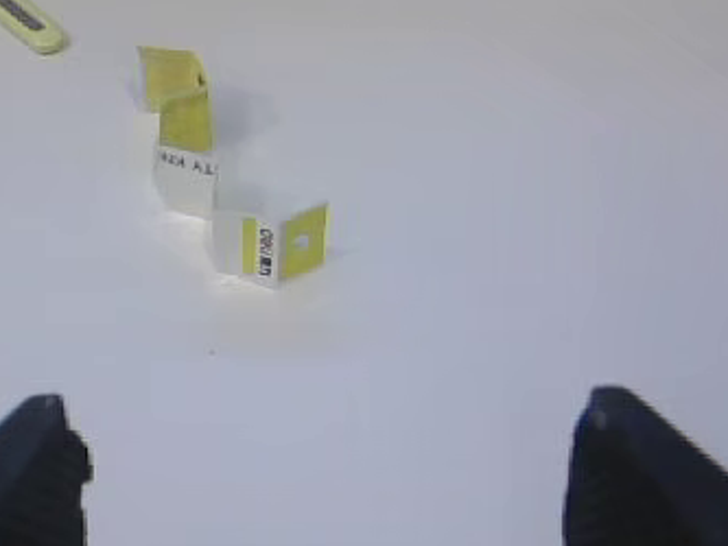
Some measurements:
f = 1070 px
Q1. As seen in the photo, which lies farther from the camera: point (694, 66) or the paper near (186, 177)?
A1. Point (694, 66).

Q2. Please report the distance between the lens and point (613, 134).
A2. About 18.7 in.

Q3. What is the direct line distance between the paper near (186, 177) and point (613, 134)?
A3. About 7.6 in.

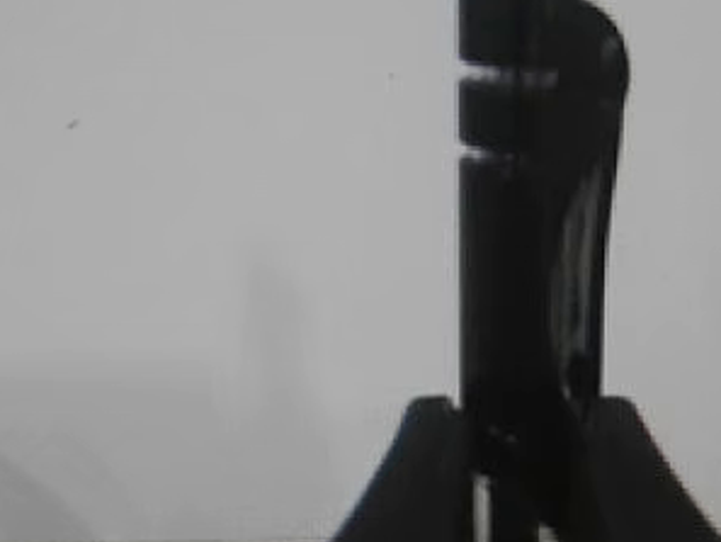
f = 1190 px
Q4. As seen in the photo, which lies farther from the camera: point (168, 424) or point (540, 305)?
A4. Point (168, 424).

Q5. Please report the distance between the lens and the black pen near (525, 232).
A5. About 4.1 in.

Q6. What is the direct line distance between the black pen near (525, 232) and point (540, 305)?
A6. About 0.3 in.

